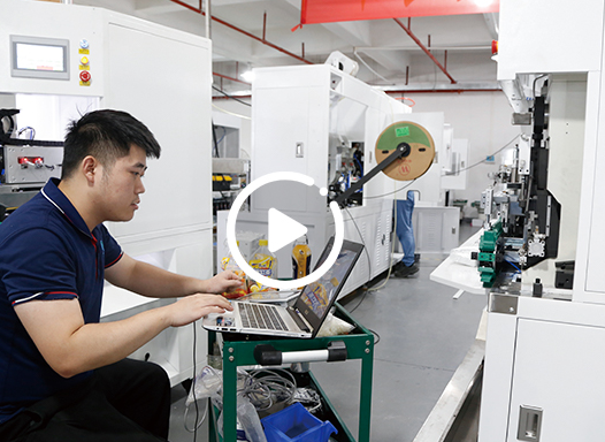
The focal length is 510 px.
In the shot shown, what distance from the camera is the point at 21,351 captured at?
1269 mm

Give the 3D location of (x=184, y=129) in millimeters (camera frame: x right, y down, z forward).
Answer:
(-601, -465, 2582)

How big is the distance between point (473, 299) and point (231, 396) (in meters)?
3.82

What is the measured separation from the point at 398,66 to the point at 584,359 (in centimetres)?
867

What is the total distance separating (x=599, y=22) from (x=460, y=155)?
23.5ft

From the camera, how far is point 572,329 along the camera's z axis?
55.5 inches

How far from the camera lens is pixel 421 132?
133 inches

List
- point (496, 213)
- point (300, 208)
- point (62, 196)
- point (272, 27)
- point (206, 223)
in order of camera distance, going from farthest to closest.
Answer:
point (272, 27)
point (300, 208)
point (206, 223)
point (496, 213)
point (62, 196)

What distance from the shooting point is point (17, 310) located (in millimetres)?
1139

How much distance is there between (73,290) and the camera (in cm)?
119

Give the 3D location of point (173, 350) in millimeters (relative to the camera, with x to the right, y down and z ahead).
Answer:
(-668, 667, 2595)

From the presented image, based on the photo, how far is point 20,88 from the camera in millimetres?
2123

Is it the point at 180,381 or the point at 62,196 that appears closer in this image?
the point at 62,196

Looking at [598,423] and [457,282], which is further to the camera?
[457,282]

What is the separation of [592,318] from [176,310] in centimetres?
110

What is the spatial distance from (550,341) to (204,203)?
1.86m

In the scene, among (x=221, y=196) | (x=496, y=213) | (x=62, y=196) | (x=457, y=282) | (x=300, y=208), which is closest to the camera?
(x=62, y=196)

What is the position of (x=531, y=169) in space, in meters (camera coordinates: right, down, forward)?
(0.73, -0.16, 1.66)

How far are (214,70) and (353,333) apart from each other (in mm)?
9863

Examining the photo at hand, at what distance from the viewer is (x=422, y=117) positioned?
18.0 feet

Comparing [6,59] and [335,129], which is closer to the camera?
[6,59]

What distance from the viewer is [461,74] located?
31.5ft

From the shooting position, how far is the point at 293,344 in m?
1.43
